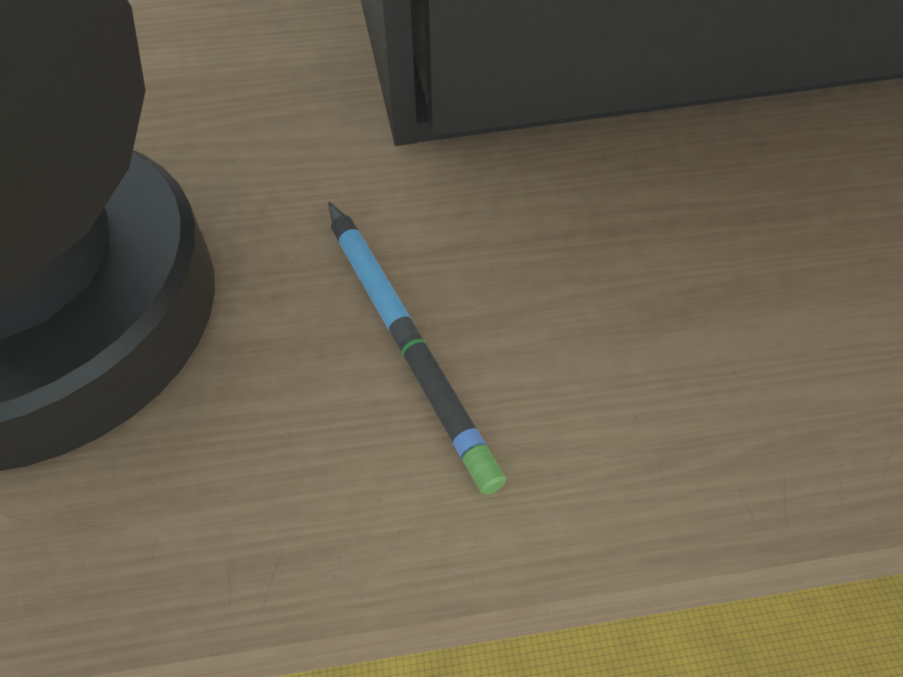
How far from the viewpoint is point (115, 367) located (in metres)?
0.233

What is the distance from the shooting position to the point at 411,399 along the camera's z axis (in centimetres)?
26.1

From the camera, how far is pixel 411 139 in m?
0.338

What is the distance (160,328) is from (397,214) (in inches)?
4.46

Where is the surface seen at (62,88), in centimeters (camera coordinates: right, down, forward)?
(-10.0, -6.4, 18.6)

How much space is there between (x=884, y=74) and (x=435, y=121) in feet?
0.715

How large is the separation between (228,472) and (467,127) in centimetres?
18.0

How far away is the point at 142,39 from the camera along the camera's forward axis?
389mm

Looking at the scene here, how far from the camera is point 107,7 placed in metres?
0.187

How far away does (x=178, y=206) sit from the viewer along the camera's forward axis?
26.8 centimetres

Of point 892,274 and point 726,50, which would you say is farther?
point 726,50

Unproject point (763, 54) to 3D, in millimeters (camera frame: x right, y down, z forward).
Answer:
(139, -126, 324)

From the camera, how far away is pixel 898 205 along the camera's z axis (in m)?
0.316

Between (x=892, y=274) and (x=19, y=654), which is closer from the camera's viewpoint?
(x=19, y=654)

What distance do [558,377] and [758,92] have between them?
0.648 feet

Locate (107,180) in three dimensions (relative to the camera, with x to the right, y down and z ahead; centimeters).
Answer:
(-10.0, -4.6, 21.1)

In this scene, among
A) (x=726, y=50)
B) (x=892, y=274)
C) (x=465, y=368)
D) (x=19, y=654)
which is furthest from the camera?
(x=726, y=50)

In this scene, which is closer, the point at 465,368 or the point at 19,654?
the point at 19,654

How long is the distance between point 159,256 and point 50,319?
0.040 meters

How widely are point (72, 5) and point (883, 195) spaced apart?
316 millimetres

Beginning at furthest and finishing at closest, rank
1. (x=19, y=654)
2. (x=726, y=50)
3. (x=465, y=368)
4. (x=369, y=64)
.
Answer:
1. (x=369, y=64)
2. (x=726, y=50)
3. (x=465, y=368)
4. (x=19, y=654)

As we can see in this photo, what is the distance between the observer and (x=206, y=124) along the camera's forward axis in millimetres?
349

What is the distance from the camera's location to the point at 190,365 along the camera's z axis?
26.9 cm
